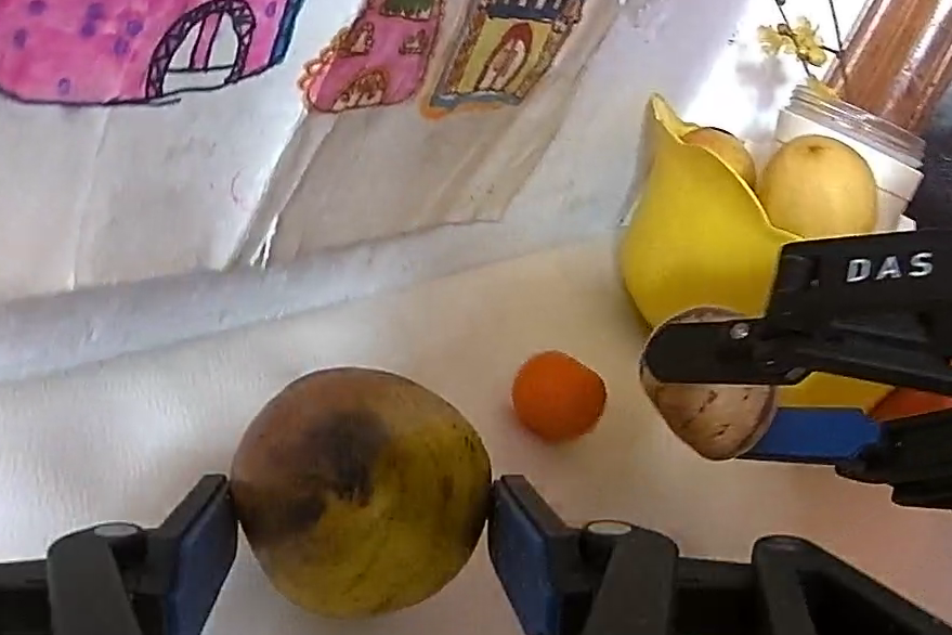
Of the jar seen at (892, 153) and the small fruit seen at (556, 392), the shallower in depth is the small fruit.
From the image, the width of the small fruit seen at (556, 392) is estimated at 1.3 inches.
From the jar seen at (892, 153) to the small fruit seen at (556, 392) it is 8.7 inches.
